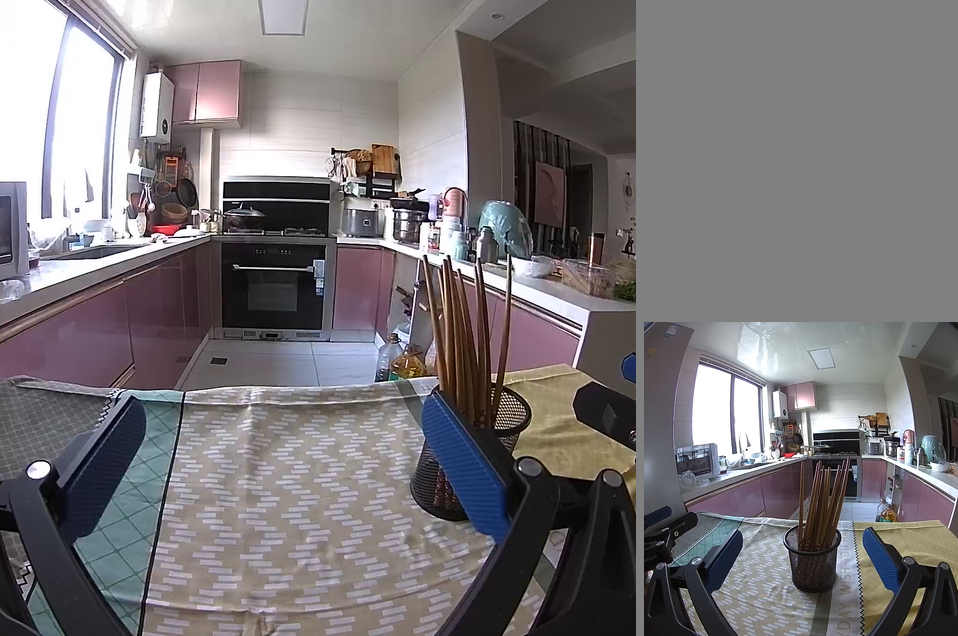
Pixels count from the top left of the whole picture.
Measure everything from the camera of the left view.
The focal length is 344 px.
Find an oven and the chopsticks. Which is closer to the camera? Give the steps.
Oven: at (276, 288), depth: about 254.3 cm
Chopsticks: at (465, 328), depth: about 28.7 cm
Depths: 28.7 < 254.3
Answer: chopsticks
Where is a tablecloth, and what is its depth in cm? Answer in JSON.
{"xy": [281, 495], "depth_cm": 26.6}
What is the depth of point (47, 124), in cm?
131.0
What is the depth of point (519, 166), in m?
2.75
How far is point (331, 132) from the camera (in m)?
2.75
